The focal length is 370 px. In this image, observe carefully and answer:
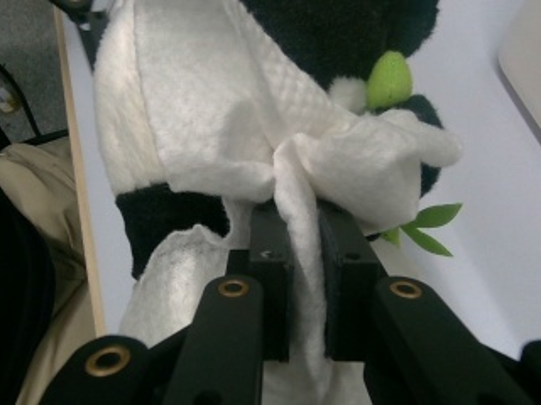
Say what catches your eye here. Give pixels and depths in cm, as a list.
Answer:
- white wipe (240, 110): 9.3 cm

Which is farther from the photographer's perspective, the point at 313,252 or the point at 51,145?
the point at 51,145

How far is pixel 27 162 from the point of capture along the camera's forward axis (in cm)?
38.4

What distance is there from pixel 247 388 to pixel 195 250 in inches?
2.43

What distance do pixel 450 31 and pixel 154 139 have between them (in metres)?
0.305

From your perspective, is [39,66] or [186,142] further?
[39,66]

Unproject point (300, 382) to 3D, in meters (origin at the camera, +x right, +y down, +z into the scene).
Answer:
(0.007, 0.041, 0.083)

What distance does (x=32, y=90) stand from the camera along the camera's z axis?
119.2 centimetres

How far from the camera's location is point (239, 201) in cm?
10.2

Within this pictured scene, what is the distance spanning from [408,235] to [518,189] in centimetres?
8.3

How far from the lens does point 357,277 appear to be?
0.075m

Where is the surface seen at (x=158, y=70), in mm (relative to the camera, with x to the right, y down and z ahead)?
(-29, -34, 93)

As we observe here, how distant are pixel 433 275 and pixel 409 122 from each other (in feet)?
0.520

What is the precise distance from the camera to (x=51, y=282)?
1.102 feet

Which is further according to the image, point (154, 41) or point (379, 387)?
point (154, 41)

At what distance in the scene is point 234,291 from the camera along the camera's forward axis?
2.83 inches

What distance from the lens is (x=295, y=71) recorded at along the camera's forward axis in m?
0.095

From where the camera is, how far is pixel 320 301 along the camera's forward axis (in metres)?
0.086
